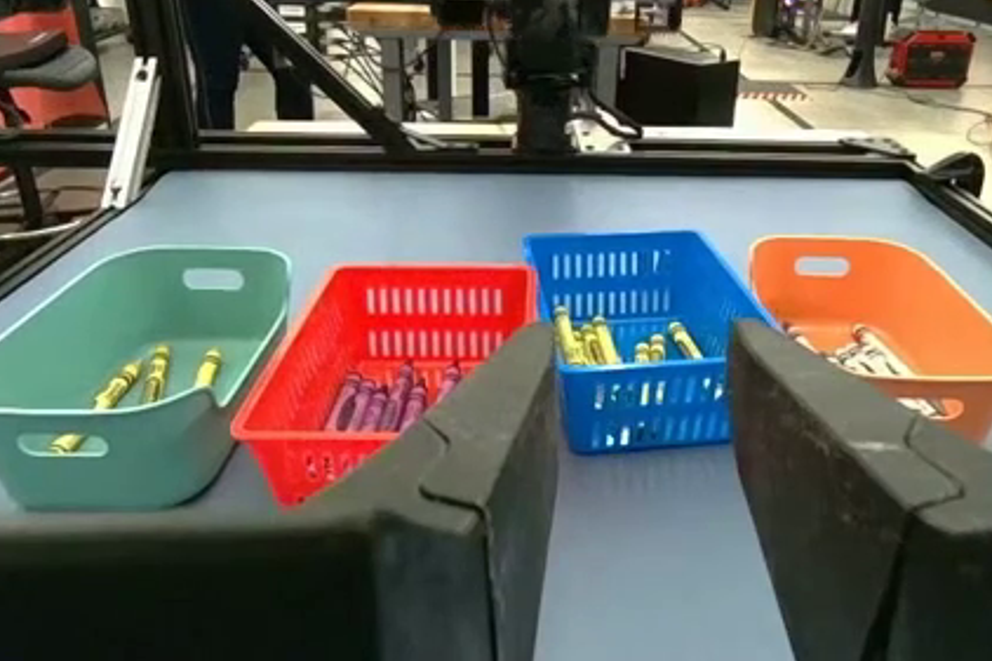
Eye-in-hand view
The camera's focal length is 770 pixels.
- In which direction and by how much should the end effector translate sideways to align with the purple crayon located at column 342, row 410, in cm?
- left by 12cm
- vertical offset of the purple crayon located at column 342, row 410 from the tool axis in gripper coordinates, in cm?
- down by 15cm
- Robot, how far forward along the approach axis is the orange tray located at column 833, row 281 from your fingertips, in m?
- 0.34m
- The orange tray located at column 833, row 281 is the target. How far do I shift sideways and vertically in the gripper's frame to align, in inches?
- right by 6in and down by 5in
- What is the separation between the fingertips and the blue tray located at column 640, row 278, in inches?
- 15in
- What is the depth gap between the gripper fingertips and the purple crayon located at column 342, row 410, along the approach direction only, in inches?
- 9in
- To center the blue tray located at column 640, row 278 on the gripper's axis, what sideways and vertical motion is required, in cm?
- right by 3cm and down by 13cm
